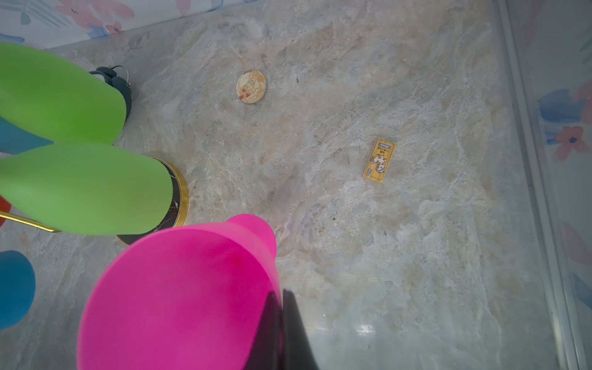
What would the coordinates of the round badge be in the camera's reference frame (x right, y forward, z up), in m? (-0.051, 0.375, 0.167)
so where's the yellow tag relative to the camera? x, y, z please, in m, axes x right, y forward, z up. (0.153, 0.317, 0.035)
